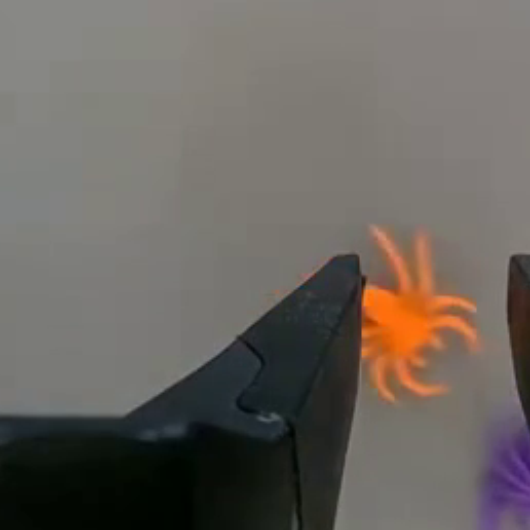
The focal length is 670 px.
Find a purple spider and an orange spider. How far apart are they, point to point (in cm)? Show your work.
Purple spider: pixel (516, 498), depth ≈ 13.4 cm
Orange spider: pixel (401, 311), depth ≈ 12.9 cm
Gap across the image ≈ 4.6 cm
Depth gap = 13.4 - 12.9 = 0.5 cm
Distance = sqrt(gap across the image^2 + depth gap^2) = sqrt(4.6^2 + 0.5^2) = 4.6 cm
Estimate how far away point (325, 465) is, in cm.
7.7
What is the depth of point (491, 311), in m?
0.132
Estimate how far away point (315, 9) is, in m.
0.125
